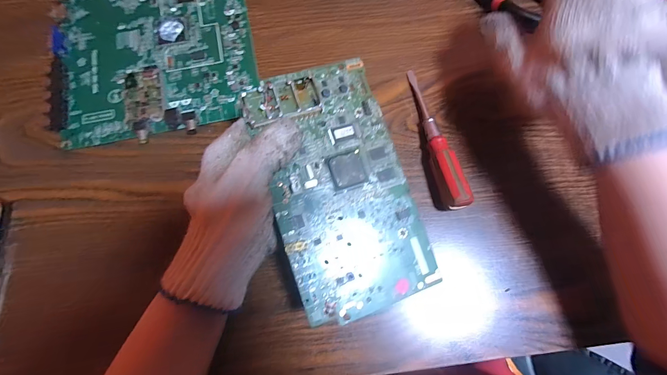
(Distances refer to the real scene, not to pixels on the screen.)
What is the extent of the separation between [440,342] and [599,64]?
0.726 feet

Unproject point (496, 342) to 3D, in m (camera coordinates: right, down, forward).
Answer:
(0.132, 0.125, 0.241)

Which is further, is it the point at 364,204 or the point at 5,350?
the point at 5,350

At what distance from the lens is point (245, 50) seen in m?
0.294

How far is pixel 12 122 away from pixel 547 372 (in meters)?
0.767

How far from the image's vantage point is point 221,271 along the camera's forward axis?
7.30 inches

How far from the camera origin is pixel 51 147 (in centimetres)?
26.5

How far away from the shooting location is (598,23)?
180mm

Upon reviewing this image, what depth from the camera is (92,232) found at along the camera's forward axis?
0.320m

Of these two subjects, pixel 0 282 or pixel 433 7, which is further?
pixel 433 7

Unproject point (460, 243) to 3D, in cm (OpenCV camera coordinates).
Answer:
(11.1, 4.9, 26.1)

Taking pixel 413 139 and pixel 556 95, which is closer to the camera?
pixel 556 95

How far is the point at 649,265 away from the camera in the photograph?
181 mm

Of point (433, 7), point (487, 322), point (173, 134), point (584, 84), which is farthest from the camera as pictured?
point (433, 7)

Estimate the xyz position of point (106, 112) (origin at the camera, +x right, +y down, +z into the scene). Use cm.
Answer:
(-20.8, -6.8, 27.3)

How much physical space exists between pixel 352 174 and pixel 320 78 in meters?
0.080

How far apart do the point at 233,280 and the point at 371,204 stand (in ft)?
0.361

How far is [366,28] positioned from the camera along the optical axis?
0.310 meters

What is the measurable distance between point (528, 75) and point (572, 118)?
42 mm

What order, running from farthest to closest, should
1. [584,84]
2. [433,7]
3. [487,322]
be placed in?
[433,7] > [487,322] > [584,84]

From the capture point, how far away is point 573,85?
18.5 cm

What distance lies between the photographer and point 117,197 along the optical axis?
0.260 metres

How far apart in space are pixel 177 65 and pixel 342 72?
0.166 m
